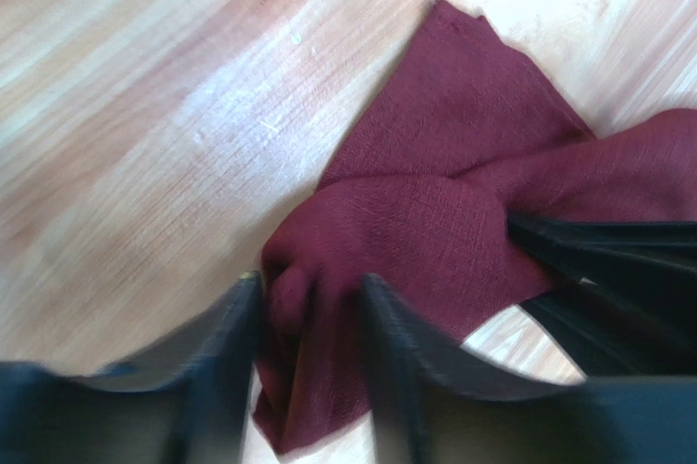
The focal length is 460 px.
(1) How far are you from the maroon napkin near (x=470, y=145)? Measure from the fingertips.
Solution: ~95 millimeters
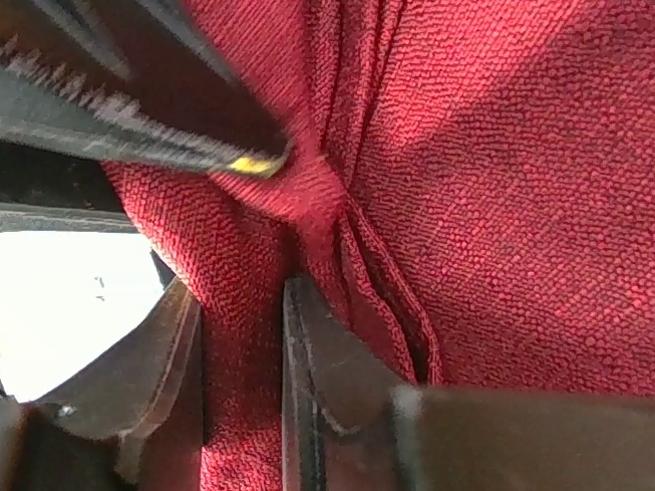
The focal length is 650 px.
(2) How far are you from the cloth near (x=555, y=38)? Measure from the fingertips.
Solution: ~84 millimeters
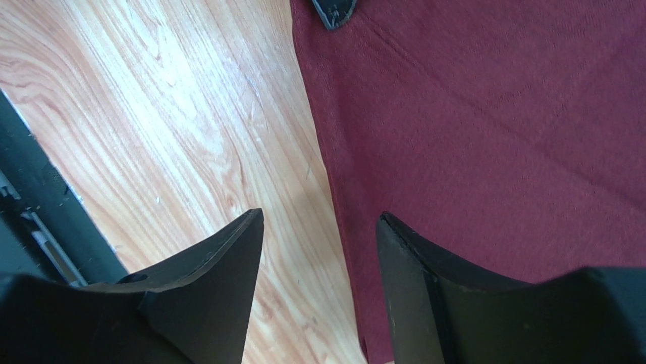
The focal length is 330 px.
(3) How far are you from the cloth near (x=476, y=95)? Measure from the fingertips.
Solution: ~122 millimeters
